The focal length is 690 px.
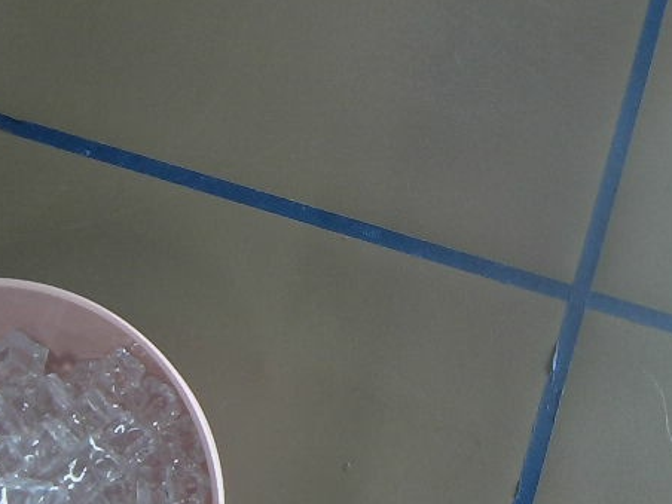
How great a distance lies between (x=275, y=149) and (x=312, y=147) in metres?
0.021

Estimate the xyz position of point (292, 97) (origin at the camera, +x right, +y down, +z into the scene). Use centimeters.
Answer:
(-2.5, -9.0, 40.5)

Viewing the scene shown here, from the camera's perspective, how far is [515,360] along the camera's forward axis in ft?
1.214

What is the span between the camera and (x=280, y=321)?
382mm

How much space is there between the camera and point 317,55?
409 millimetres

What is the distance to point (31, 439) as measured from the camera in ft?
1.097

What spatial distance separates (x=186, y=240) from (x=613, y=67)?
0.267 metres

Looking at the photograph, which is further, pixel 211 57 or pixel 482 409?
pixel 211 57

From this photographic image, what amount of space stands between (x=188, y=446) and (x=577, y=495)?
0.204 meters

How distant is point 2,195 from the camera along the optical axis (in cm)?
40.4

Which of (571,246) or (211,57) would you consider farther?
(211,57)

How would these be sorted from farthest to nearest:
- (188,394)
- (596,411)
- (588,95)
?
(588,95) → (596,411) → (188,394)

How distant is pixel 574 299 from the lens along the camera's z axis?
0.374m

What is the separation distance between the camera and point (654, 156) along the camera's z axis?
386 millimetres

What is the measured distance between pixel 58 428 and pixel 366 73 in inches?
9.88

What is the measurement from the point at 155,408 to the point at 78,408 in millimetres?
37

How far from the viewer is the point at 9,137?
0.410 metres

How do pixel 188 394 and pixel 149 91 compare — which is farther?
pixel 149 91

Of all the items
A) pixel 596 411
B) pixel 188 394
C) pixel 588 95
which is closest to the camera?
pixel 188 394

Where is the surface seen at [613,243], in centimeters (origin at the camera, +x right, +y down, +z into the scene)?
(15.6, -0.5, 37.9)

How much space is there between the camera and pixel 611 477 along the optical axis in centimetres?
35.6

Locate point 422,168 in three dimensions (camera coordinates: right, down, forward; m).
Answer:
(0.050, -0.048, 0.393)

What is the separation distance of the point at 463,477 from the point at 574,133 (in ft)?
0.672
